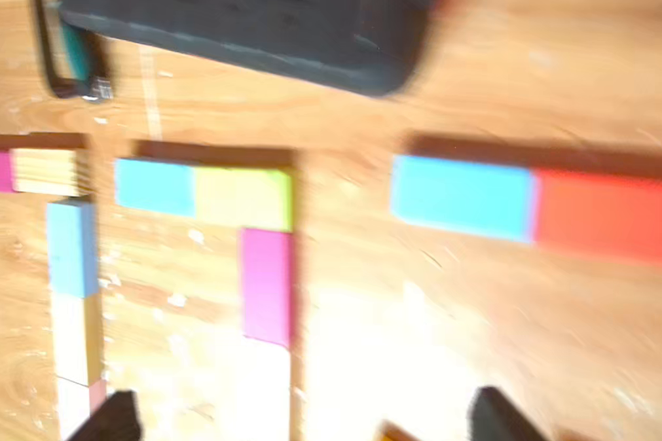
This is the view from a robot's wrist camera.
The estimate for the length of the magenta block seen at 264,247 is 5.9 centimeters.
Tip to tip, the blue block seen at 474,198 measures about 6.2 centimeters.
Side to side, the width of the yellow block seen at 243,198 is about 3.0 centimeters.
